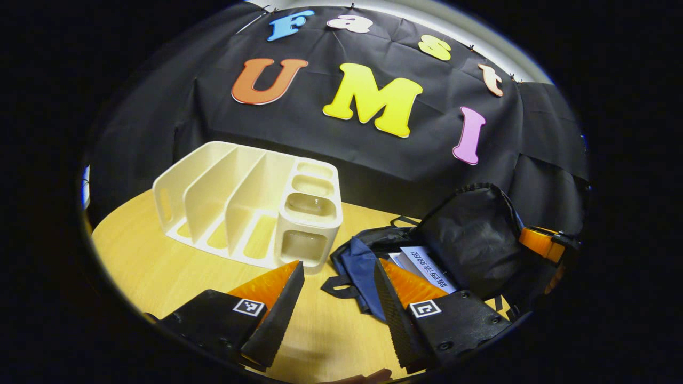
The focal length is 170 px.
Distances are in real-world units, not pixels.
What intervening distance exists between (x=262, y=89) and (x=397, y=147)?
1.955ft

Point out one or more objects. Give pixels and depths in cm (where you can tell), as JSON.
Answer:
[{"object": "blue schoolbag", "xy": [360, 264], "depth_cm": 30.9}, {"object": "cream bookshelf", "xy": [251, 213]}, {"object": "wooden table", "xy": [149, 266]}]

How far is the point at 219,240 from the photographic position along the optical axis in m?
0.256

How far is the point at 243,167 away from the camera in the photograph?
36.4 cm

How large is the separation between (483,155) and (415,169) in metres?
0.365

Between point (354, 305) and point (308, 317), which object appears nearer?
point (308, 317)

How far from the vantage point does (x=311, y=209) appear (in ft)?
0.951

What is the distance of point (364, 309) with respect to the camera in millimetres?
211

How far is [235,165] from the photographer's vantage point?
352 mm

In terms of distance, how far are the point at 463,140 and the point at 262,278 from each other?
0.795 metres

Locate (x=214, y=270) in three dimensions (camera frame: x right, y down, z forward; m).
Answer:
(-0.208, 0.142, 0.191)

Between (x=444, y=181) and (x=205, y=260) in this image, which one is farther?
(x=444, y=181)

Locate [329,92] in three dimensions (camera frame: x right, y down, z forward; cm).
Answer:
(-4.2, -42.9, 51.8)

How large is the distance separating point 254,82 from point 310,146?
1.339ft

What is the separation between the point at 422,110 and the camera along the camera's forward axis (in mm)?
558

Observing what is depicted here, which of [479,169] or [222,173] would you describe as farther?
[479,169]

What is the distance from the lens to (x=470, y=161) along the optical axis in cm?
56.0

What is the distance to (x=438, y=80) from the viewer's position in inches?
19.24
